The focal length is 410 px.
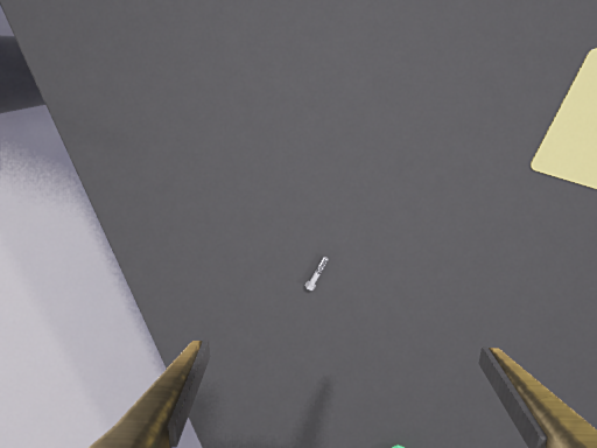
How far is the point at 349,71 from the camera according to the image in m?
0.18

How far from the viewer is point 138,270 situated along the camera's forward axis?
220 millimetres

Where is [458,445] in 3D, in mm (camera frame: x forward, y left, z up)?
(261, -102, -141)

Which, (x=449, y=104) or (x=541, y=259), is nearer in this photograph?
(x=449, y=104)

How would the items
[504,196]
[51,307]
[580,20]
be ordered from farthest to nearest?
[51,307] > [504,196] > [580,20]

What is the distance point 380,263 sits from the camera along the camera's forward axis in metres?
0.21

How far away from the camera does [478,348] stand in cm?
23.2

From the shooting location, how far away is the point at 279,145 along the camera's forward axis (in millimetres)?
191

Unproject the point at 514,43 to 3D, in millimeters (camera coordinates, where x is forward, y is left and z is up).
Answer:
(171, -90, 75)

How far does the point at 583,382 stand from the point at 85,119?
0.30 metres

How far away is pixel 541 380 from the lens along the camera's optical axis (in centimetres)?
23.9

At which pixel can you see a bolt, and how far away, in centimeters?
[316, 274], 21.3 centimeters

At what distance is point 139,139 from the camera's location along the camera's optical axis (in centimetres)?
19.3

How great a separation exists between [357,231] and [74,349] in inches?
18.58

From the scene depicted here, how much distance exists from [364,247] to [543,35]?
120 mm

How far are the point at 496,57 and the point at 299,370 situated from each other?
0.19 meters

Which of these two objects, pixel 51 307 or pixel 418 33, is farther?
pixel 51 307

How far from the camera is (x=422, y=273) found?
21.5 centimetres
